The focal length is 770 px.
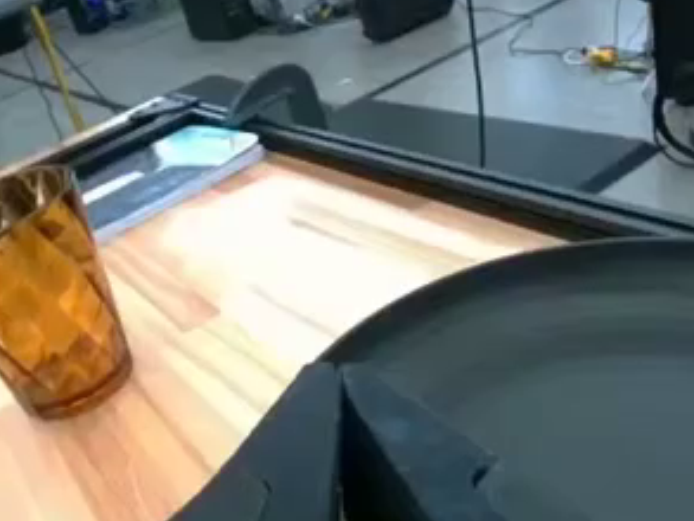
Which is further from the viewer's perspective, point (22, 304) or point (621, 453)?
point (22, 304)

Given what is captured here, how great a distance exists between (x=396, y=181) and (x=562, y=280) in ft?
0.68

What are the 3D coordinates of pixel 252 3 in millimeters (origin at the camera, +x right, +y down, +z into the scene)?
(-659, -1759, 5207)

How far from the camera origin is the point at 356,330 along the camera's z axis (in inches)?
13.23

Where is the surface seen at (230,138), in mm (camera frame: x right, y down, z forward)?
(-105, -109, 678)

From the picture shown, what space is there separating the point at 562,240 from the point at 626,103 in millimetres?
2456

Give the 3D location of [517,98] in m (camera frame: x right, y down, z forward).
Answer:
(0.638, -0.617, 2.987)

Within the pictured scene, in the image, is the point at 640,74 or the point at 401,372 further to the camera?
the point at 640,74

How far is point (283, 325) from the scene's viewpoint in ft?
1.40

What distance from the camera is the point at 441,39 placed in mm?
3932

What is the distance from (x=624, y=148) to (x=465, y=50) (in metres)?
1.40

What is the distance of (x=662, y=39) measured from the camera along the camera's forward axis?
2.32 m

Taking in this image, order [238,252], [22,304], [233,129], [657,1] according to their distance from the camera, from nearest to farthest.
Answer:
[22,304] < [238,252] < [233,129] < [657,1]

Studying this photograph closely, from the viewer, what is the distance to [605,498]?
0.28 m

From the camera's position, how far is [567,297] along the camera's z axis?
1.172 ft

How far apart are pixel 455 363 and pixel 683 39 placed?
2.27 metres

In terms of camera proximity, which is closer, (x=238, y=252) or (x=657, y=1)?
(x=238, y=252)

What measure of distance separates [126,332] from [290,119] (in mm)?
329

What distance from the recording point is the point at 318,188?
0.57 meters

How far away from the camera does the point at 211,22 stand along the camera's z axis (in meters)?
5.23

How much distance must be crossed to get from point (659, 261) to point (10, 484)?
0.32m

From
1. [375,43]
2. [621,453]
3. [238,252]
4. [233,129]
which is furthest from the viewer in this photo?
[375,43]

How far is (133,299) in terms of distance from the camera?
49.1 centimetres
